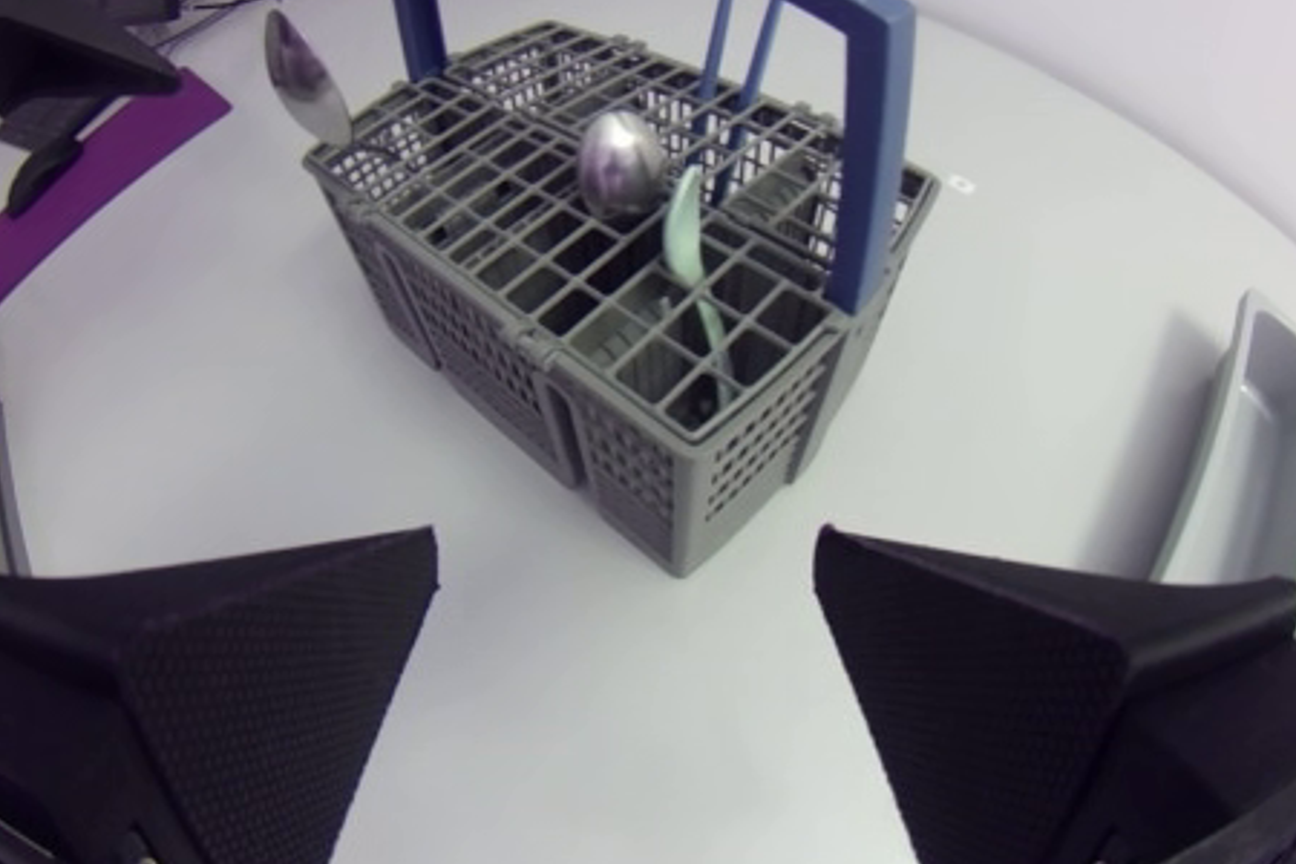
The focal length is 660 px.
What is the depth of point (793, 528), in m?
0.27
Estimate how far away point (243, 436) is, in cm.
30.8
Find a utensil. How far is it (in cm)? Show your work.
Pixel: (617, 154)
Opposite edges: (580, 169), (665, 155)
Size in pixels = sqrt((665 - 580)^2 + (169 - 155)^2) = 86 px
True size: about 2.7 cm
Depth = focal length * true size / size in pixels = 660 * 2.7 / 86 = 20.7 cm
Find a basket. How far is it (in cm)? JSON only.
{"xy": [528, 292], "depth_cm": 19.6}
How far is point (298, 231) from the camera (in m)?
0.40
